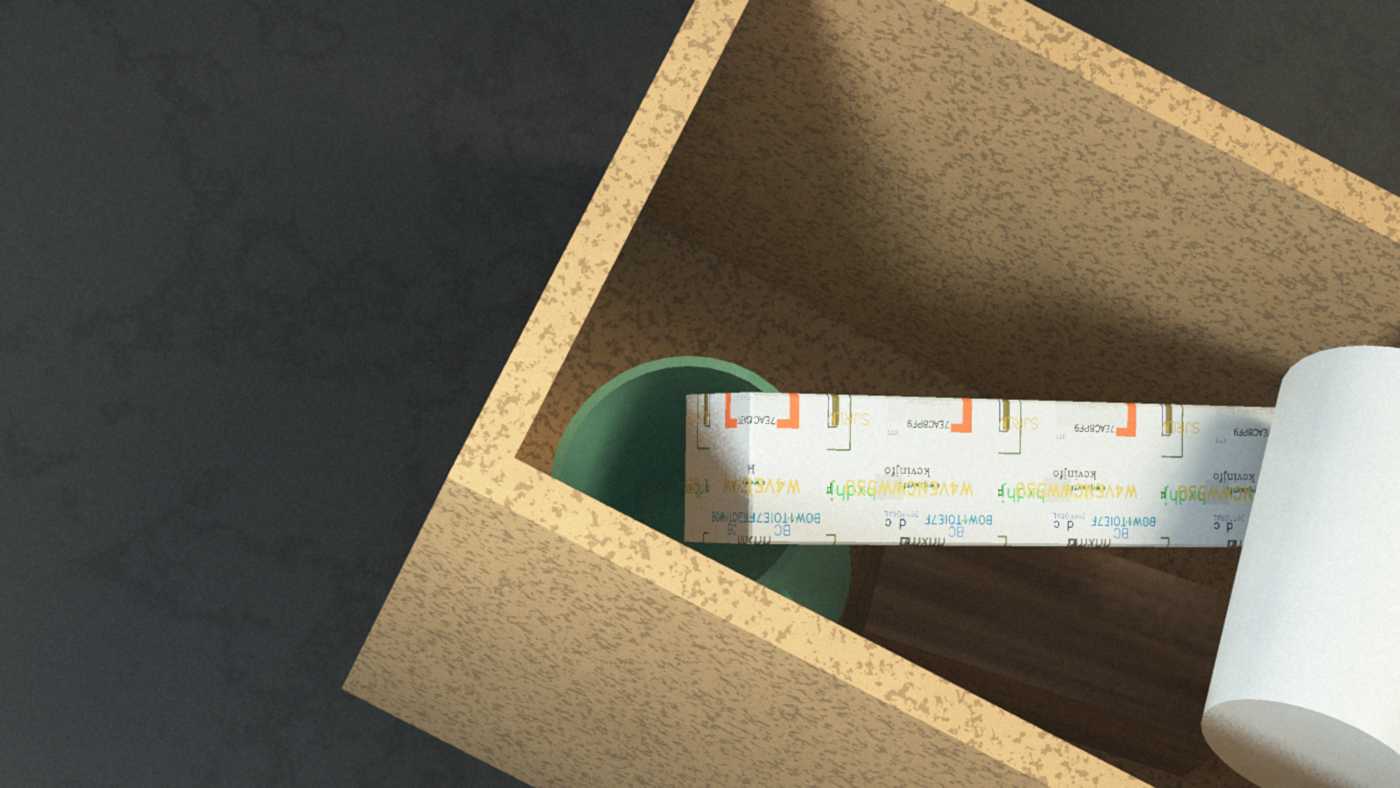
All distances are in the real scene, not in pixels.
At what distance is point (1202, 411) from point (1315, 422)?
0.171 feet

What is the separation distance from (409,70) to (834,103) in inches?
7.31

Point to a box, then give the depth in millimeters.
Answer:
(968, 471), 1002 millimeters

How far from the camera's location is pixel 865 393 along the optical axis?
1187mm

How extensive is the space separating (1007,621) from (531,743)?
15.6 centimetres

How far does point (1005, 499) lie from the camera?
100.7 cm

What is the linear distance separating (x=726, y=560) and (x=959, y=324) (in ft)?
0.37

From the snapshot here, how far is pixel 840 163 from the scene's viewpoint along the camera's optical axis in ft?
3.60

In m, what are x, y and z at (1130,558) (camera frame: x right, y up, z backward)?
(0.141, -0.054, -1.188)

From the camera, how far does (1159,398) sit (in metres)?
1.14

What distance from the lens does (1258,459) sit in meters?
1.05

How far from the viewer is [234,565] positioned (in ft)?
3.69

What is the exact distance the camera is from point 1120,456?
102.5 centimetres

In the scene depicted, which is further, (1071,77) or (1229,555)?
(1229,555)

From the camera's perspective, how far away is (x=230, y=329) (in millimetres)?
1150

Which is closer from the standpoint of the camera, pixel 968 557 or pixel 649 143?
pixel 649 143

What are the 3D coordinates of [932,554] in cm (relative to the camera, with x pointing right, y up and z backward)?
(7.2, -5.0, -113.0)
